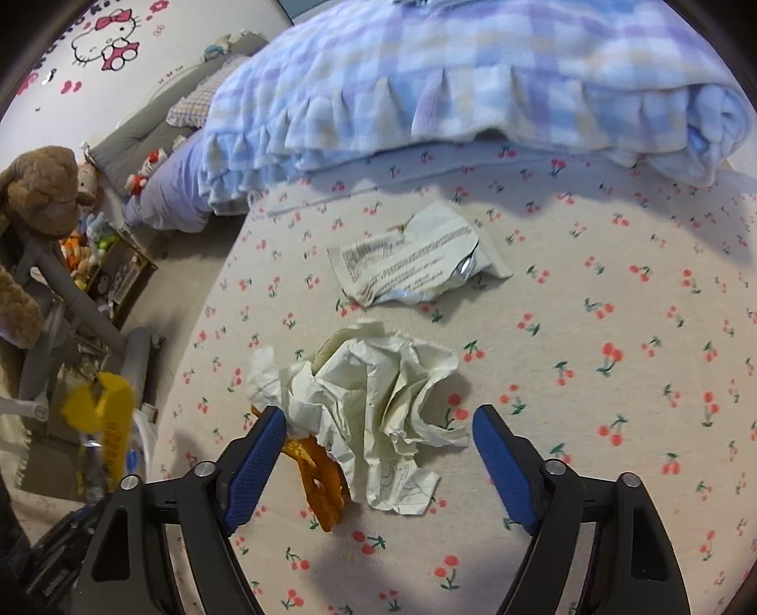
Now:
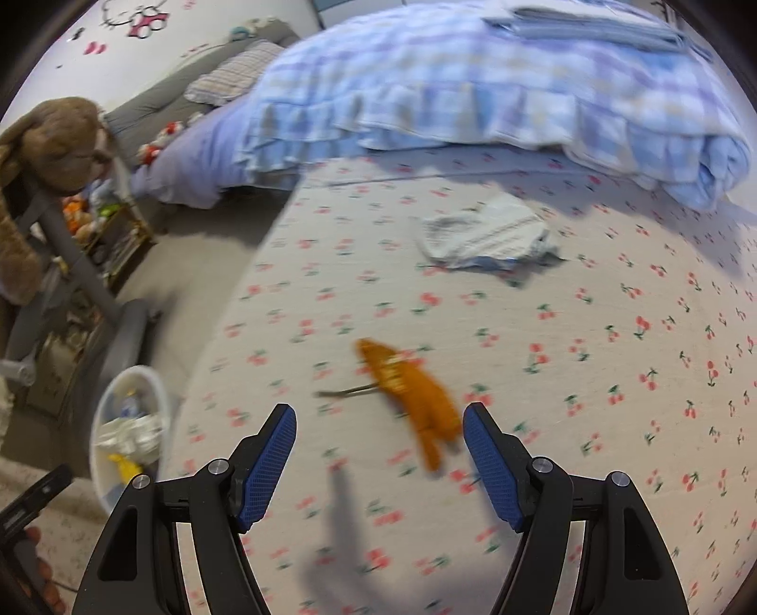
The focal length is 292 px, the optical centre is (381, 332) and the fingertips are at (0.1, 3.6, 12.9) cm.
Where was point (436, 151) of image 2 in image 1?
[372, 160]
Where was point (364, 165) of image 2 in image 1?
[302, 189]
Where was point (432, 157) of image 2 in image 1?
[368, 167]
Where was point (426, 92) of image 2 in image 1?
[344, 100]
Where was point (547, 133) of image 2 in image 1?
[475, 118]
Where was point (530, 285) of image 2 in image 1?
[457, 318]
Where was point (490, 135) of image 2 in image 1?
[413, 135]
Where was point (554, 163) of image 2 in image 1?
[504, 152]
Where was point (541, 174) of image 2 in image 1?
[490, 166]
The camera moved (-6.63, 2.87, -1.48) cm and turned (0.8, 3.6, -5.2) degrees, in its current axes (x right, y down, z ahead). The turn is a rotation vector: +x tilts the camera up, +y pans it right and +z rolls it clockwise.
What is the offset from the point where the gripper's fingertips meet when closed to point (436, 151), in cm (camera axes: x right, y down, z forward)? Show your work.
Match in image 1: (372, 160)
Lens distortion: too large to triangulate
Depth ≈ 25.4 cm
Right of the camera ≈ 5.7 cm
Down from the camera ≈ -18.6 cm
Offset = (right, down, depth) - fingertips = (5.7, -18.6, 25.4) - (0.1, 3.6, 12.9) = (5.6, -22.2, 12.5) cm
Would closing now pinch that exact spot? no
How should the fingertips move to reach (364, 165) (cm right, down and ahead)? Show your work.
Match in image 1: (302, 189)
Lens distortion: too large to triangulate
Depth ≈ 27.8 cm
Right of the camera ≈ -1.8 cm
Down from the camera ≈ -18.1 cm
Offset = (right, down, depth) - fingertips = (-1.8, -18.1, 27.8) - (0.1, 3.6, 12.9) = (-1.9, -21.7, 14.9) cm
Would closing now pinch that exact spot? no
